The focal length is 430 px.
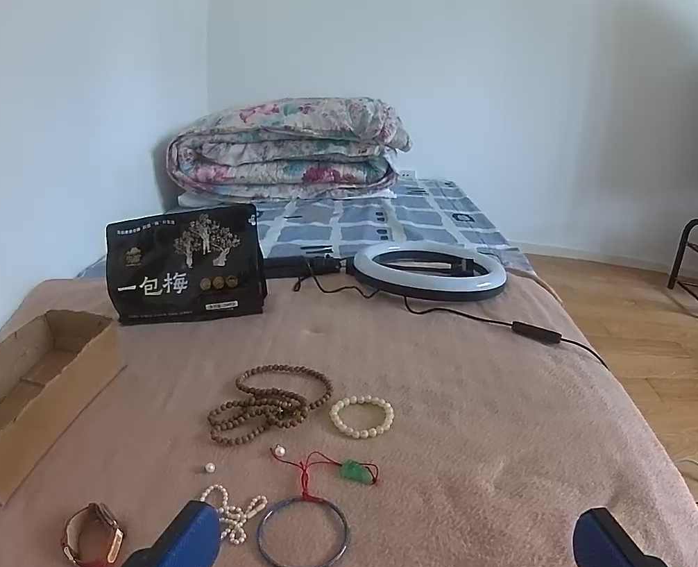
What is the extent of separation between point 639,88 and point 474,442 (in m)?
1.969

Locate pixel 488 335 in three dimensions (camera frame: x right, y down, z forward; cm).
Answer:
(18.3, 6.5, 53.7)

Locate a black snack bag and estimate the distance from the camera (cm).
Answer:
[185, 265], 58.0 cm

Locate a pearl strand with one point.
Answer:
[234,513]

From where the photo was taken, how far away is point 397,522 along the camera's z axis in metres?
0.282

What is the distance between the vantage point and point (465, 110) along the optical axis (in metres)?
1.631

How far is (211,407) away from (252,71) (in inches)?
62.25

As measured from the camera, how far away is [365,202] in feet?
4.222

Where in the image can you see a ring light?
(429, 271)

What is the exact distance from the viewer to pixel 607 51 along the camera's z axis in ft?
4.749

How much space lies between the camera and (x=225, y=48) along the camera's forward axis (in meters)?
1.546

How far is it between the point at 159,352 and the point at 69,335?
150 millimetres

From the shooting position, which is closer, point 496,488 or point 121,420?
point 496,488

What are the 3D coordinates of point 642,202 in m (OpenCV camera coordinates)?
(1.380, -0.474, 1.699)

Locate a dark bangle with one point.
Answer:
(304,536)

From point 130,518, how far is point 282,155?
115.6 cm

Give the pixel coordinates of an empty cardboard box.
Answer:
[19, 395]

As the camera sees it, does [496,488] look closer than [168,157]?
Yes

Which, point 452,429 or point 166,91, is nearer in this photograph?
point 452,429

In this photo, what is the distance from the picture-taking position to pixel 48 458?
0.333 metres

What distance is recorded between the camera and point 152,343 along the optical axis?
534mm

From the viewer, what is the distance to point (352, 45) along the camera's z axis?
5.071 feet

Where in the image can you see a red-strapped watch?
[93,539]
